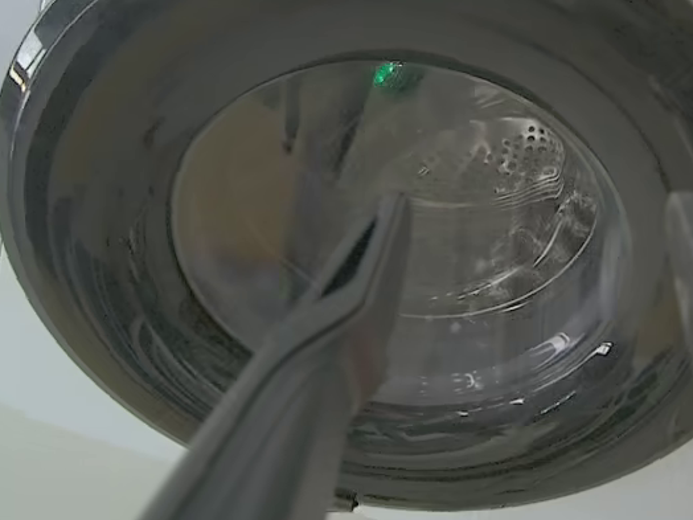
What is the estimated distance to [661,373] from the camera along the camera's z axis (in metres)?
0.43

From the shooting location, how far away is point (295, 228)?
1.690ft

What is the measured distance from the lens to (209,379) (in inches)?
21.31

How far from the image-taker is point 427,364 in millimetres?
560

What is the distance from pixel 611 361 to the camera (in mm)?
454

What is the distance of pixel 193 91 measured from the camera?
0.39 m

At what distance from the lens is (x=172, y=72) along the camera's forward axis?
0.38 meters

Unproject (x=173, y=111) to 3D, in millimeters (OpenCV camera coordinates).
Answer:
(-96, -85, 405)

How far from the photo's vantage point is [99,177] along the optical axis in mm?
441

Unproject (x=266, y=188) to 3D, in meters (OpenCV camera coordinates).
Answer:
(-0.054, -0.051, 0.492)

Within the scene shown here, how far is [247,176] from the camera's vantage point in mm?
483
